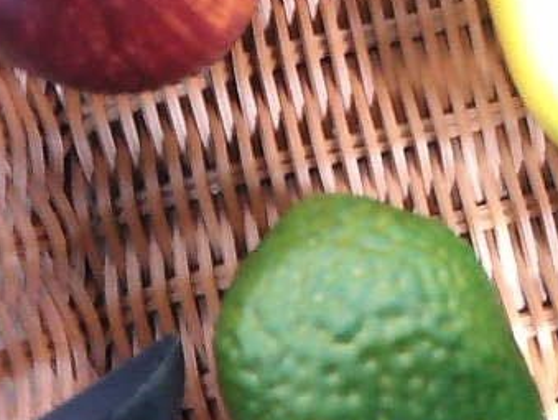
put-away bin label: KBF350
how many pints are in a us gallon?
there are 8 pints in a us gallon.
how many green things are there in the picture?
just one
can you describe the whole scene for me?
it's a close view of a tan woven wicker surface with a bumpy green item, likely an avocado, near the bottom. a dark red round item is partly visible at the top left, and something yellow peeks in at the top right. a dark pointed tip, probably part of the gripper, pokes in at the bottom left.
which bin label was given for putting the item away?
the bin label is KBF350.
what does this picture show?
it shows a bumpy green item, a dark red one and part of a yellow one on woven wicker, with a dark pointed tip in the corner.
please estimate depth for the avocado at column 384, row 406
It's roughly 11.1 cm from the lens.
